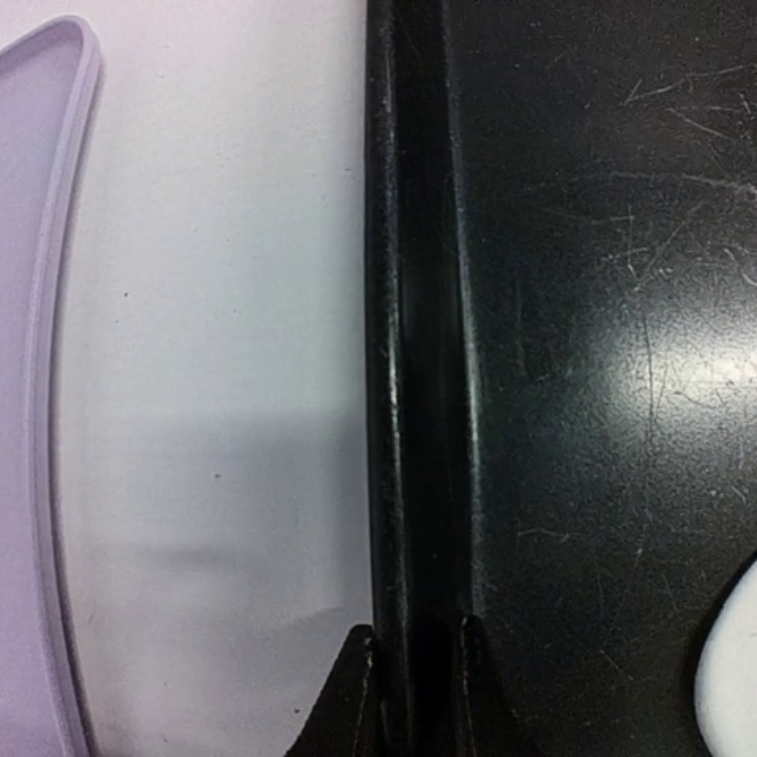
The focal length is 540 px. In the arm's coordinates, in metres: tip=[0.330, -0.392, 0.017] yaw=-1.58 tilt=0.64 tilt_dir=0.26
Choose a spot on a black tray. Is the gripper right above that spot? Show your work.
Black tray: pixel (652, 290)
Going straight down, the gripper lands at: (411, 647)
Gap right in the image: about 0.049 m
Gap up in the image: about 0.069 m
Image right, in the arm's axes = (cos(yaw), sin(yaw)) = (cos(-1.58), sin(-1.58)) = (-0.009, -1.000)
Image up, in the arm's axes = (-sin(yaw), cos(yaw)) = (1.000, -0.009)
Move = gap right * image right + gap up * image up = 0.049 * (-0.009, -1.000) + 0.069 * (1.000, -0.009) = (0.069, -0.050) m
Goal = tip + move = (0.330, -0.392) + (0.069, -0.050) = (0.399, -0.442) m
Length of the move = sqrt(0.069^2 + (-0.050)^2) = 0.085 m
Lined up (within 0.02 m)? 0.085 >= 0.02, so no
